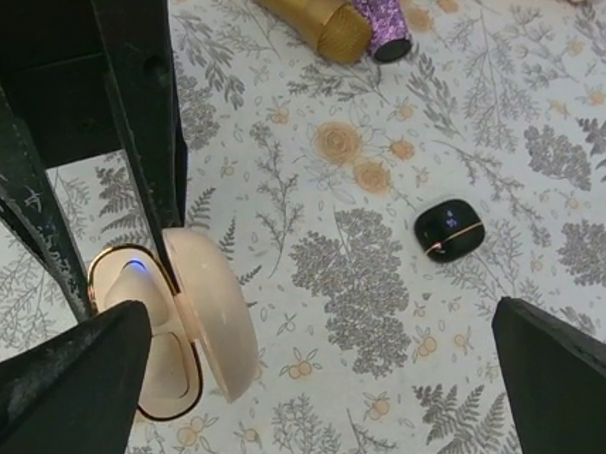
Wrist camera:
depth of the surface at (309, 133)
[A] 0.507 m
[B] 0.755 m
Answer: [A] 0.507 m
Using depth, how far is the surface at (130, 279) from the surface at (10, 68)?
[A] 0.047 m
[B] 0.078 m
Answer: [B] 0.078 m
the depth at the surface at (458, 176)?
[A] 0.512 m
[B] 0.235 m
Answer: [A] 0.512 m
